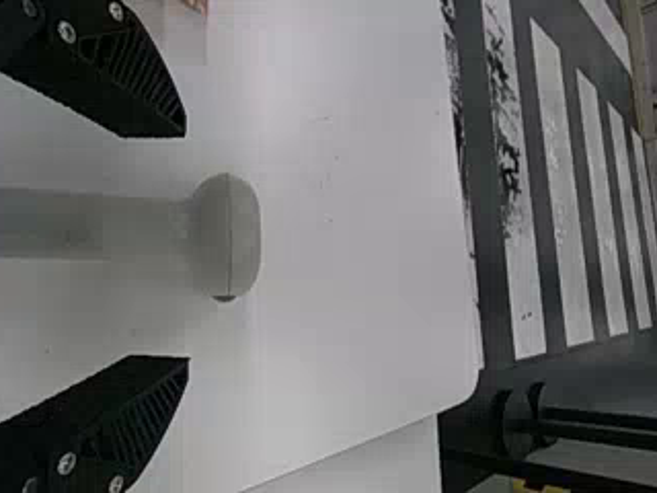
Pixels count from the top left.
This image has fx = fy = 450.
I'd like the distance from the camera to the spot at [448, 422].
approximately 173 centimeters
Depth ordering question: the spot at [551, 103] in front of the white worktop at [348, 255] relative to the camera?
nope
The spot at [495, 153] is how far from the camera?
approximately 235 centimeters
